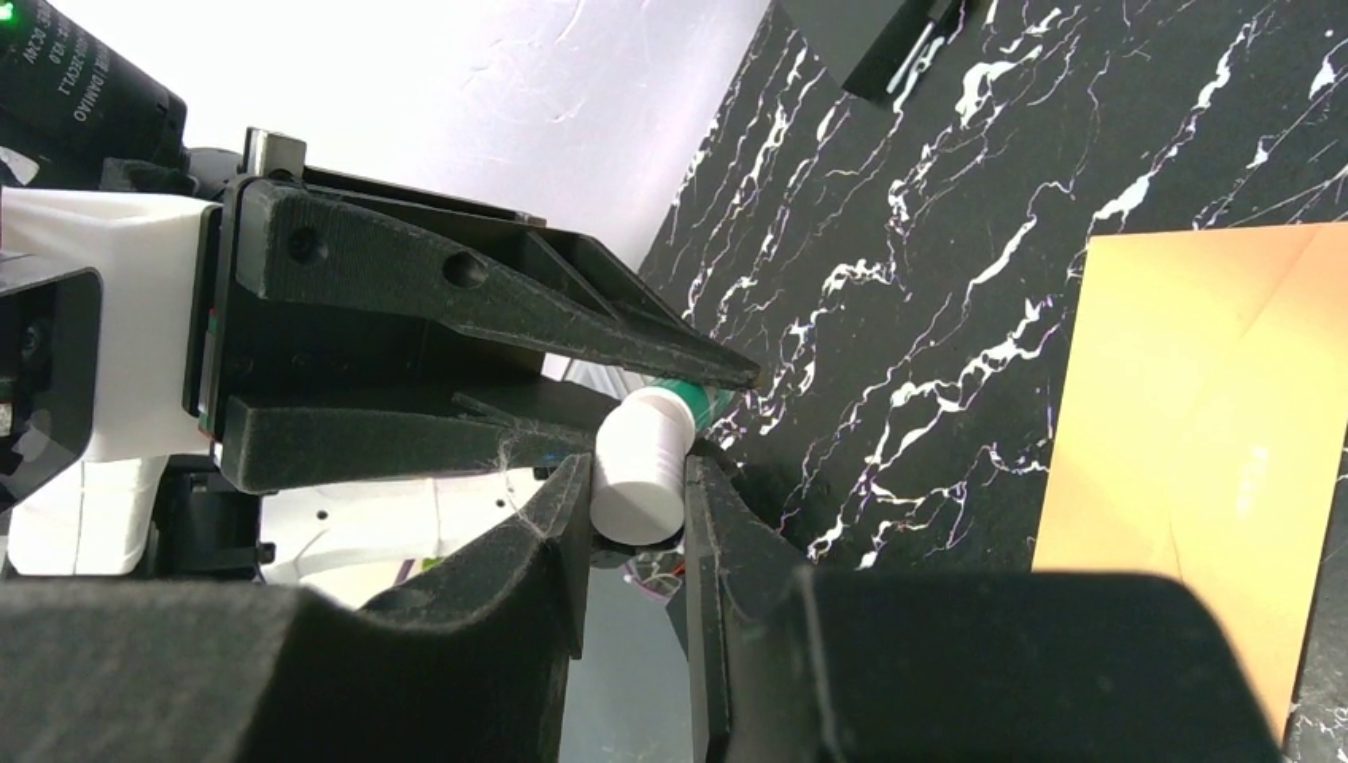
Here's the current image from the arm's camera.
How much is the width of the white cap?
Answer:
Roughly 1.8 centimetres.
Please identify which of the envelope and the white cap is nearest the camera.
Answer:
The white cap.
If I drew a straight line from the envelope at (1205, 393) to the white cap at (647, 433), how long would it be?
Answer:
Roughly 29.2 centimetres.
